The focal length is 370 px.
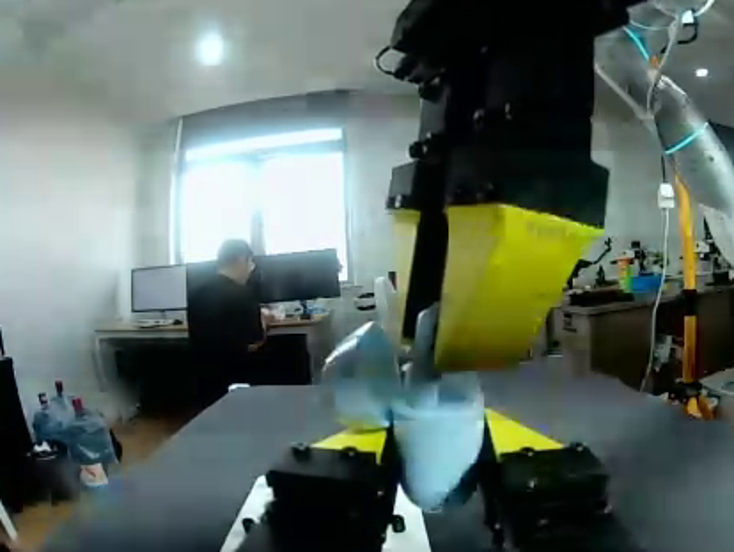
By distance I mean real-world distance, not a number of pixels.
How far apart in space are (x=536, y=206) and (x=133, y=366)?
3.263 metres

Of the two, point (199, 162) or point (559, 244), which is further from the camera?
point (199, 162)

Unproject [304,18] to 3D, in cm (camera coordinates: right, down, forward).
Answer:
(-48.0, -161.5, 195.3)

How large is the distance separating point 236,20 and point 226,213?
1.590 metres

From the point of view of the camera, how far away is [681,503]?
0.168 m

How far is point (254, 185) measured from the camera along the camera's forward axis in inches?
118.04

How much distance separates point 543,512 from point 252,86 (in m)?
3.173

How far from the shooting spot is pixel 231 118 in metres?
2.943

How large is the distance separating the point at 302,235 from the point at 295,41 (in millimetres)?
1487

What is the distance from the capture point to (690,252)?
0.712 metres

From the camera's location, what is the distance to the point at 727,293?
128.8 centimetres

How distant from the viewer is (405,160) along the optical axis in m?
2.868

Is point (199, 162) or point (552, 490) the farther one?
point (199, 162)

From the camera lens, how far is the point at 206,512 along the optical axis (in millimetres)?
273

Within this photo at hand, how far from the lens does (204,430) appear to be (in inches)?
19.04

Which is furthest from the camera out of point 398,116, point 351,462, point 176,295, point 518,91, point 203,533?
point 398,116

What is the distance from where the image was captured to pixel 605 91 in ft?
8.711

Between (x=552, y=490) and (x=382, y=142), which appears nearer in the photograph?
(x=552, y=490)

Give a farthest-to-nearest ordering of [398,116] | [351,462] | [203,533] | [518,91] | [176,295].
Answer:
[398,116], [176,295], [203,533], [351,462], [518,91]

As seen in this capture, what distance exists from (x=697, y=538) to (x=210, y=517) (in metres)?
0.388

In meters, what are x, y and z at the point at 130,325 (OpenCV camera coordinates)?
(-1.797, 0.362, 2.375)

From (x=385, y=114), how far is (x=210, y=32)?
1.577 meters

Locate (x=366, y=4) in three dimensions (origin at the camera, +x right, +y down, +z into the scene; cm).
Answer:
(-8.8, -166.5, 187.0)
